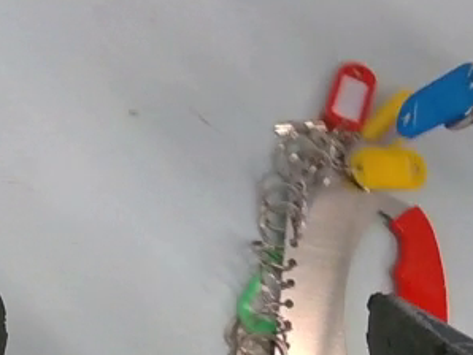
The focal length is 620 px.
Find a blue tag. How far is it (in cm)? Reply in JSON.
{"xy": [448, 99], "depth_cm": 25.0}
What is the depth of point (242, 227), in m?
0.309
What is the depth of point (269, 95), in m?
0.335
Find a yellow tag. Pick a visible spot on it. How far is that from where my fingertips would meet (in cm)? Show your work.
Where the fingertips would meet: pixel (183, 311), depth ~ 14.9 cm
Yellow tag: pixel (381, 168), depth ~ 32.1 cm
Forward = object depth - fingertip depth = 32.1 - 14.9 = 17.2 cm
Right of the fingertips ~ 10.1 cm
Down from the fingertips ~ -5.4 cm
Straight-line distance = sqrt(forward**2 + right**2 + down**2) = sqrt(17.2**2 + 10.1**2 + (-5.4)**2) = 20.7 cm
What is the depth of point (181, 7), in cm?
34.2
